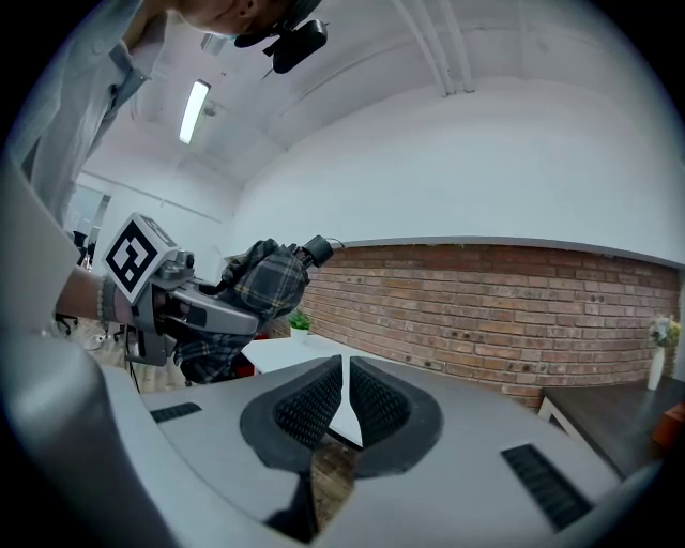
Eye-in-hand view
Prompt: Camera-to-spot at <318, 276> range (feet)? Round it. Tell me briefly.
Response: Roughly 5 feet from the viewpoint.

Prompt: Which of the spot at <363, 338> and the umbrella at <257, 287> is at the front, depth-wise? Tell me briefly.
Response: Going with the umbrella at <257, 287>.

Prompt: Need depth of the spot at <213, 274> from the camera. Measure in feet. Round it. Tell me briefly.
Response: Around 9 feet.

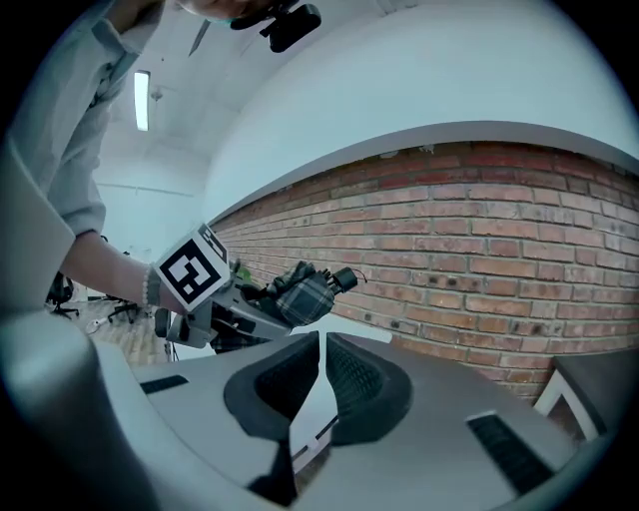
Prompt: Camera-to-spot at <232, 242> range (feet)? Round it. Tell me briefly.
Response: Roughly 6 feet from the viewpoint.

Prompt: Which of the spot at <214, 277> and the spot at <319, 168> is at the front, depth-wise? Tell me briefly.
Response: Going with the spot at <214, 277>.

